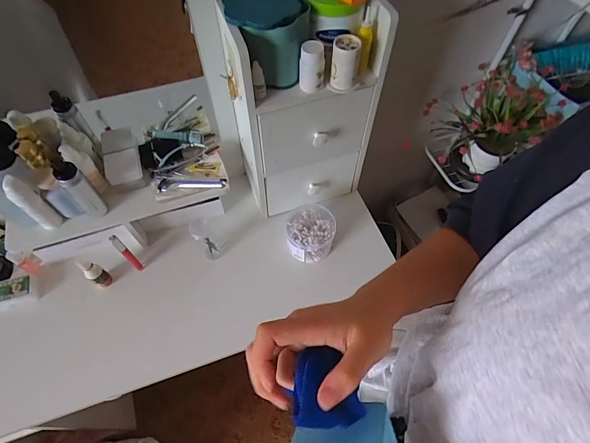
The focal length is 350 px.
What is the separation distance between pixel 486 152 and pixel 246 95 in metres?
0.642

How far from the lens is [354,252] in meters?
0.739

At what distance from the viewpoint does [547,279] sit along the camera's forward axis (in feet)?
0.725

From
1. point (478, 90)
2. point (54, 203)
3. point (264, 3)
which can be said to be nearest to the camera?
point (264, 3)

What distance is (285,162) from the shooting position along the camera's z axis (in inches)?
25.68

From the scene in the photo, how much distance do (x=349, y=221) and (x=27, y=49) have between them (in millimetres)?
1196

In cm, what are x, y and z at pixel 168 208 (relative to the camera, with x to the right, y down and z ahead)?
(-24.4, -2.5, 68.4)

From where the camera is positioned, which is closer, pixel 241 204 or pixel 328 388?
pixel 328 388

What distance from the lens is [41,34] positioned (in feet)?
3.876

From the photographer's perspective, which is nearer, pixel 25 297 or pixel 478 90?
pixel 25 297

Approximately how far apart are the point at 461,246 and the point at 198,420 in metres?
1.179

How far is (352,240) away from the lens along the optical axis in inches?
29.19

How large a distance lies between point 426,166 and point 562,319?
99.0 centimetres

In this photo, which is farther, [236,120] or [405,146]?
[405,146]

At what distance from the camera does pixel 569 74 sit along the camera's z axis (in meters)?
0.823

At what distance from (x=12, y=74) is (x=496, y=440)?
5.057ft

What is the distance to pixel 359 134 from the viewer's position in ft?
2.178

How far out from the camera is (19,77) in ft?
3.859

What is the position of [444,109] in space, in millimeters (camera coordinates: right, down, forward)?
(373, -281, 886)

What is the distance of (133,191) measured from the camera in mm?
686

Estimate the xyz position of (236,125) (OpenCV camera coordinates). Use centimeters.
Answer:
(-12.1, -19.7, 72.6)

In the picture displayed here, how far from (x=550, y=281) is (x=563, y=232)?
0.033 meters

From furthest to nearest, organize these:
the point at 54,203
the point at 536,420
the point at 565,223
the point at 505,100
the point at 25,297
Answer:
the point at 505,100 → the point at 25,297 → the point at 54,203 → the point at 565,223 → the point at 536,420
